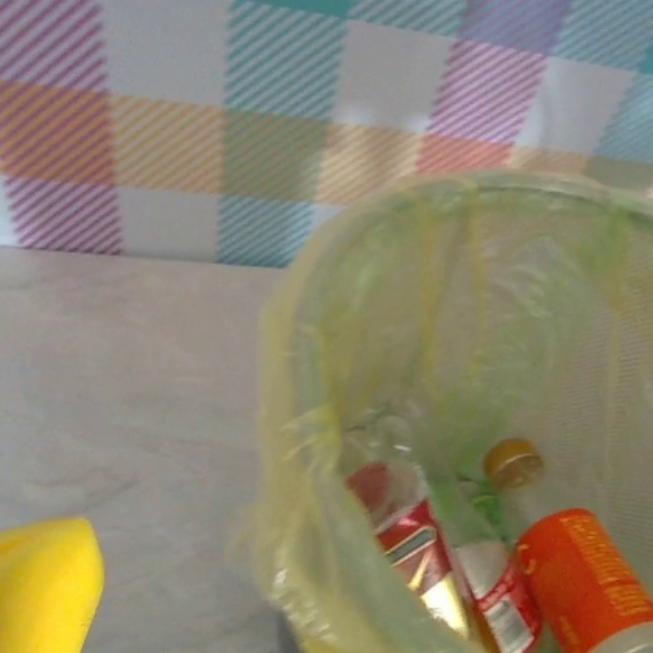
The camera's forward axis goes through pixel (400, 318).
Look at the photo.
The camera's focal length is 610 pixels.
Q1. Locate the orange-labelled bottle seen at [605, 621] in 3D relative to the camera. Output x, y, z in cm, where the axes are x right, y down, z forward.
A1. [10.7, 15.9, 31.9]

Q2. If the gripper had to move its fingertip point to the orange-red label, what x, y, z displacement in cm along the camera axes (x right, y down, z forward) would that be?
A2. [10.1, 11.5, 23.9]

